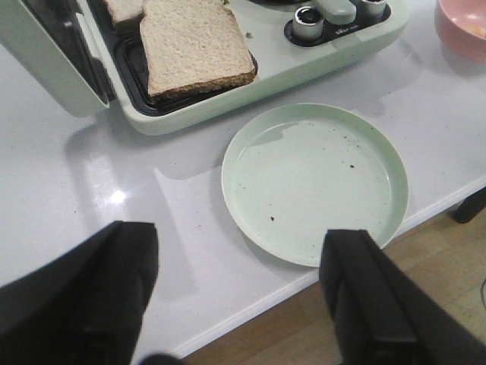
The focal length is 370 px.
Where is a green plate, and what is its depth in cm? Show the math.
Pixel: (309, 170)
Opposite edges: (229, 208), (398, 156)
Size in pixels = √((398 - 229)² + (208 - 156)²) = 177 px
True size ≈ 18.2 cm
Distance from the camera = focal length · true size / size in pixels = 370 · 18.2 / 177 = 38.0 cm
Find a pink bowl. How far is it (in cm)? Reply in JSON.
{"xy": [468, 38], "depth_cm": 42.4}
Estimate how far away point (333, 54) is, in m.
0.408
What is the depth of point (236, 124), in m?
0.430
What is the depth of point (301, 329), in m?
1.030
